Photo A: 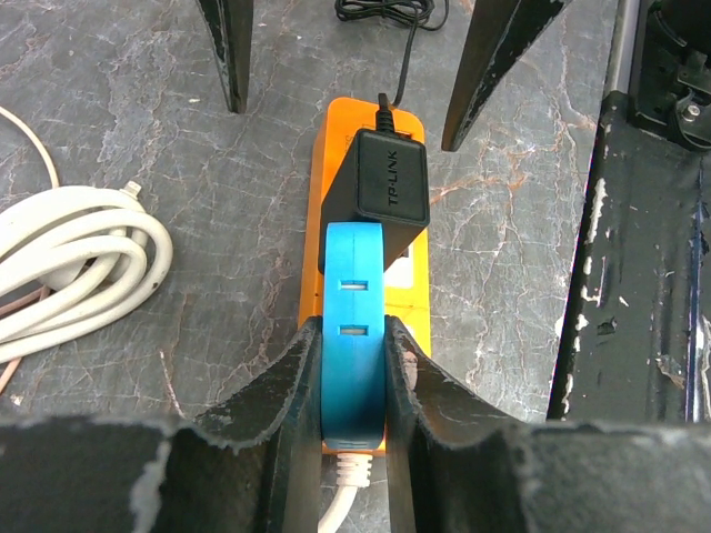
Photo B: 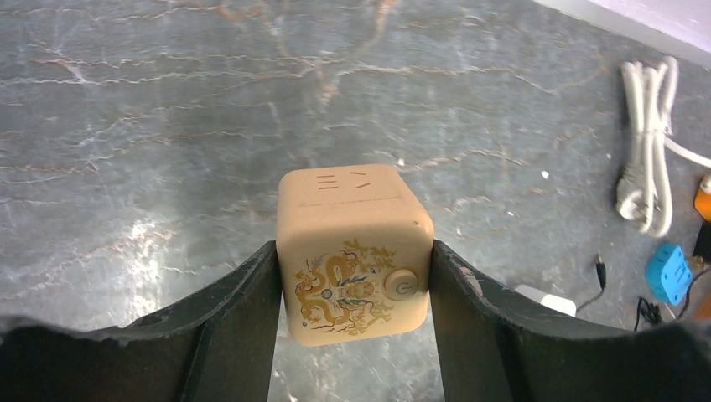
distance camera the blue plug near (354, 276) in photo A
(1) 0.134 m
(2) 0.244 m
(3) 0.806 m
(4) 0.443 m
1
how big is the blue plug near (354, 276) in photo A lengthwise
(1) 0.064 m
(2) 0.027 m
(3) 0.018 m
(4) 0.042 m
1
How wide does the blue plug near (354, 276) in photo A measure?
0.016 m
